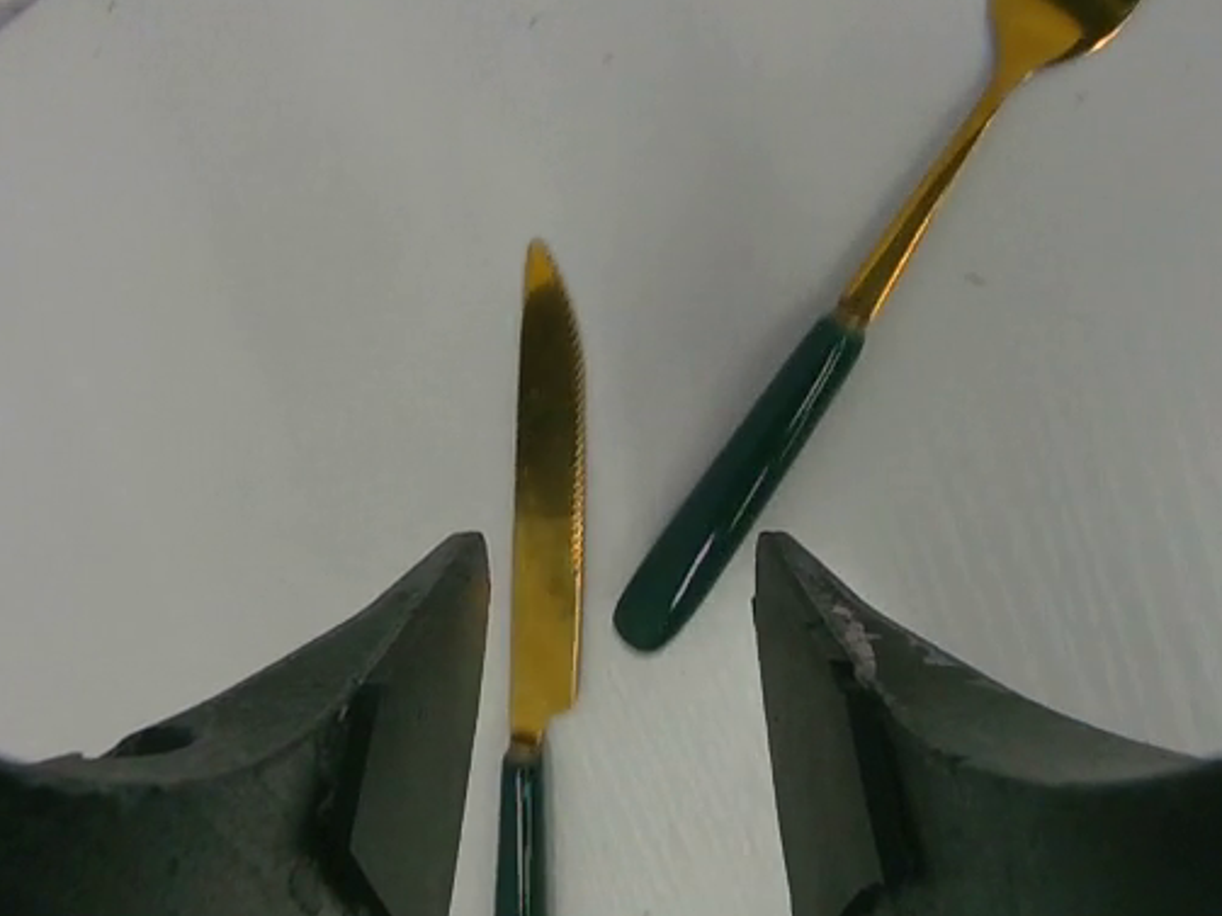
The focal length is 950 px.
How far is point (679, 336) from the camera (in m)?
0.195
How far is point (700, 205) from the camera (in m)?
0.188
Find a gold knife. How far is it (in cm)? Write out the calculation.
Pixel: (550, 416)
Opposite edges: (512, 625), (580, 628)
Size in the image = √((580 − 512)² + (628 − 625)²) = 68 px
Real size ≈ 1.6 cm
Depth = focal length × real size / size in the image = 950 × 1.6 / 68 = 22.4 cm
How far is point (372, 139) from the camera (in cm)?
21.1
